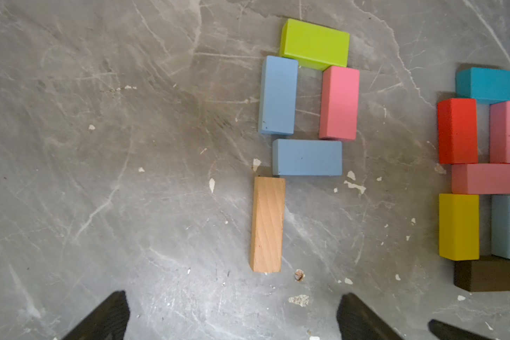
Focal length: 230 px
the tan wood block near (267, 224) real-world length:
7.6 centimeters
approx. length of the green block near (315, 44):
6.3 centimeters
the tan wood block near (267, 224) est. width:
2.7 centimeters
the tan wood block near (267, 224) to the green block near (315, 44) straight line:
15.4 centimeters
depth reading for the green block near (315, 44):
20.7 centimeters
